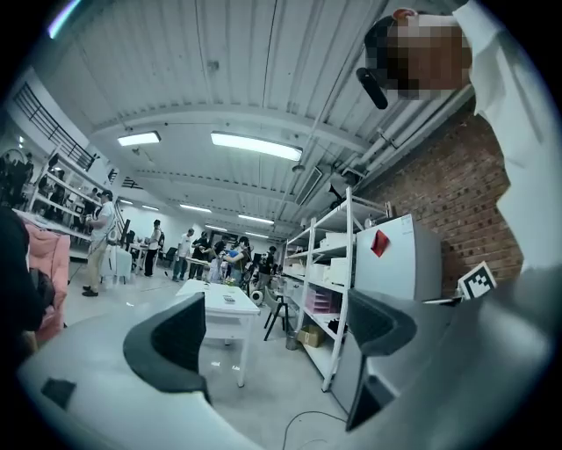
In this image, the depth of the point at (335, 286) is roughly 1173mm.
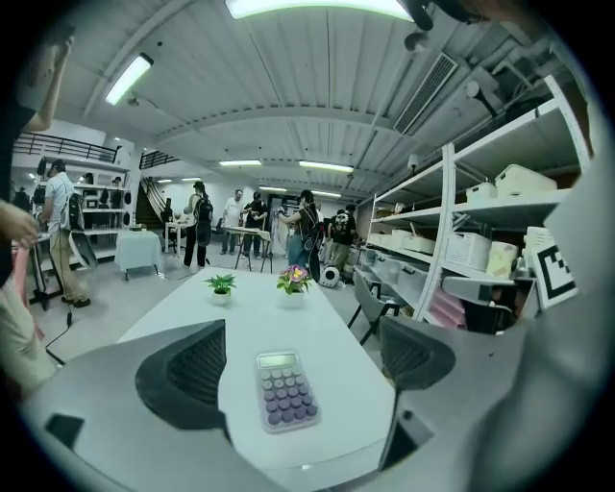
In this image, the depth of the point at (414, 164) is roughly 1423mm.
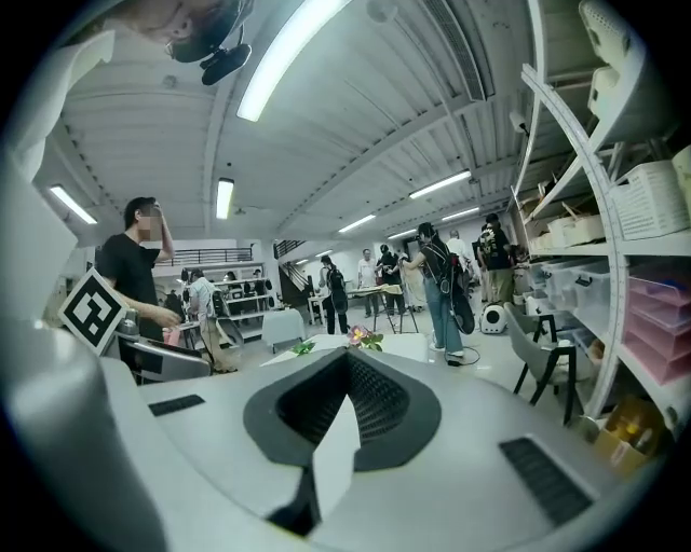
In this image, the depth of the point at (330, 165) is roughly 2366mm.
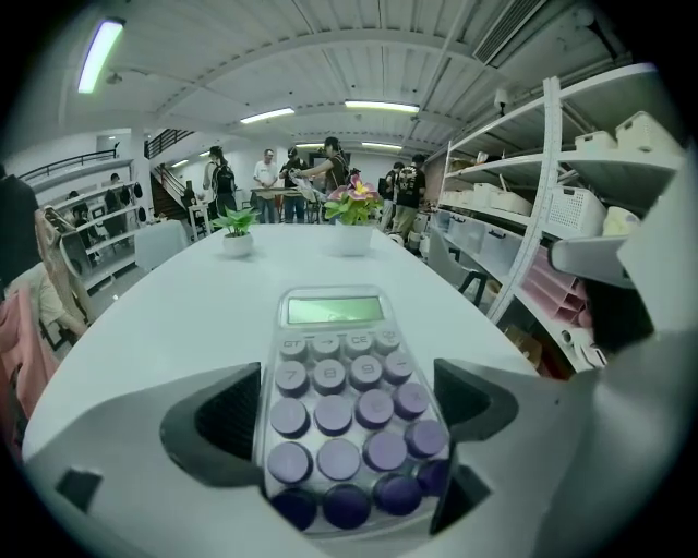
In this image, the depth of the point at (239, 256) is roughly 312mm.
